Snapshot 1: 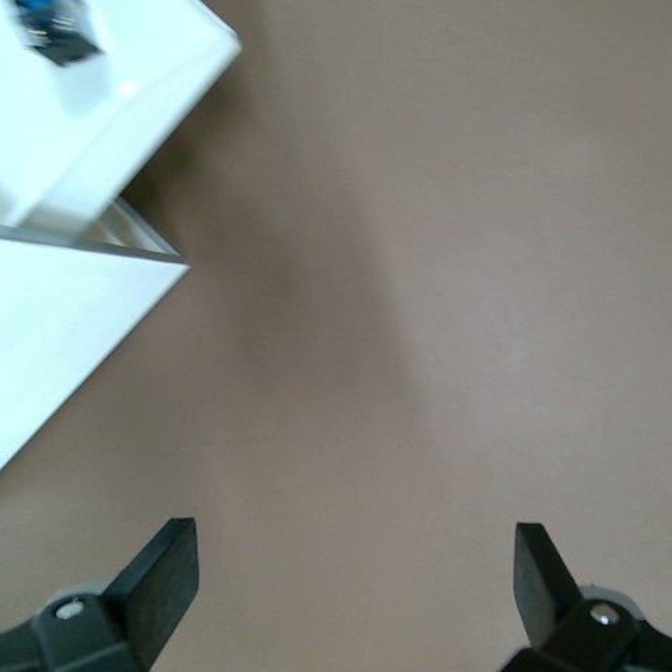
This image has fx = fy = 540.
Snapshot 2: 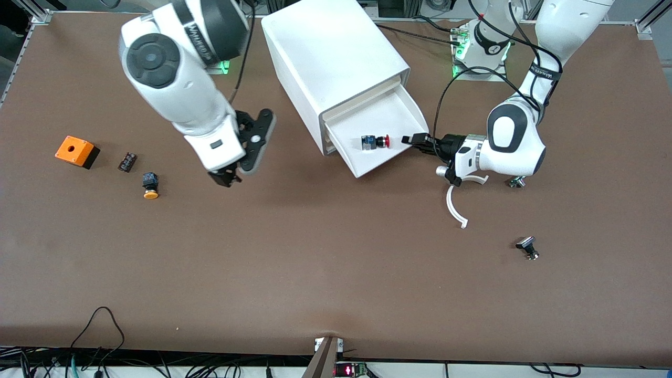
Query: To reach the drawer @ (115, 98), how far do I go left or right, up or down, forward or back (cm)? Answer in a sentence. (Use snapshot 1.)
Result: The move is 16.1 cm to the left, 18.7 cm up and 19.2 cm forward.
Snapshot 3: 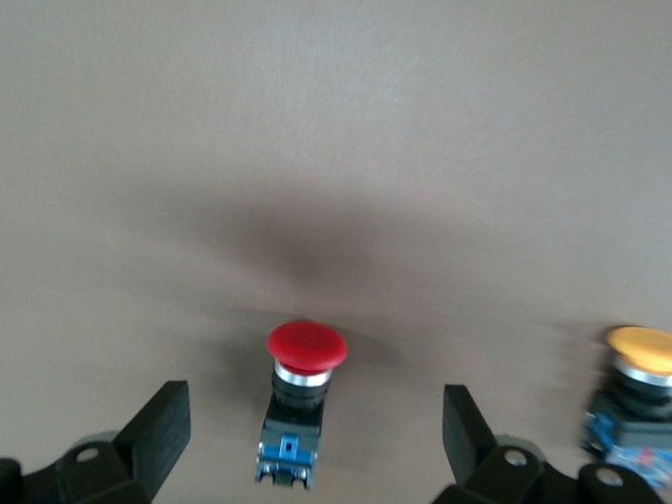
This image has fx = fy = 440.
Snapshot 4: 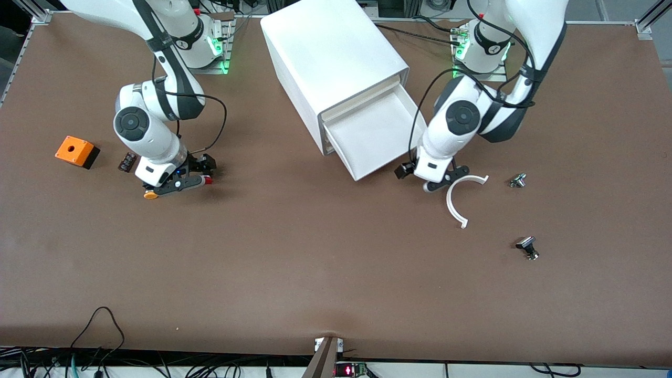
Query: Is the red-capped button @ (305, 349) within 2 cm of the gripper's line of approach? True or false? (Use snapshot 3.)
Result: True.
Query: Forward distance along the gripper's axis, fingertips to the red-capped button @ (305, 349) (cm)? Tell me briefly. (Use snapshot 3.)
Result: 4.3 cm forward.
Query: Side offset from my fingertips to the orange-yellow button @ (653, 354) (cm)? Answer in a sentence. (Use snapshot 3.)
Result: It's 16.4 cm to the right.
